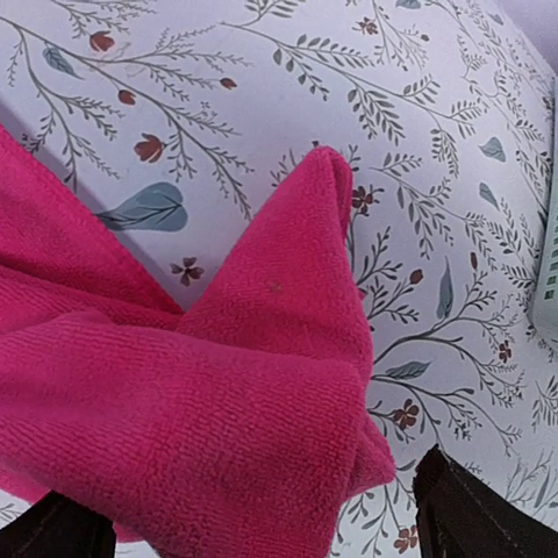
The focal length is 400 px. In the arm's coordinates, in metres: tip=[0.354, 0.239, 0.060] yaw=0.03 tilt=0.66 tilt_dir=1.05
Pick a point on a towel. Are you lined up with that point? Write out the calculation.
Towel: pixel (210, 427)
Going straight down, the gripper lands at: (266, 479)
Offset right in the image ≈ -0.017 m
Offset up in the image ≈ 0.019 m
Image right, in the arm's axes = (cos(yaw), sin(yaw)) = (cos(0.03), sin(0.03)) = (1.000, 0.030)
Image up, in the arm's axes = (-sin(yaw), cos(yaw)) = (-0.030, 1.000)
Move = offset right * image right + offset up * image up = -0.017 * (1.000, 0.030) + 0.019 * (-0.030, 1.000) = (-0.018, 0.018) m
New position = tip + move = (0.354, 0.239) + (-0.018, 0.018) = (0.336, 0.257) m
Length of the move = sqrt((-0.018)^2 + 0.018^2) = 0.025 m
Lined up (within 0.02 m)? 0.025 >= 0.02, so no
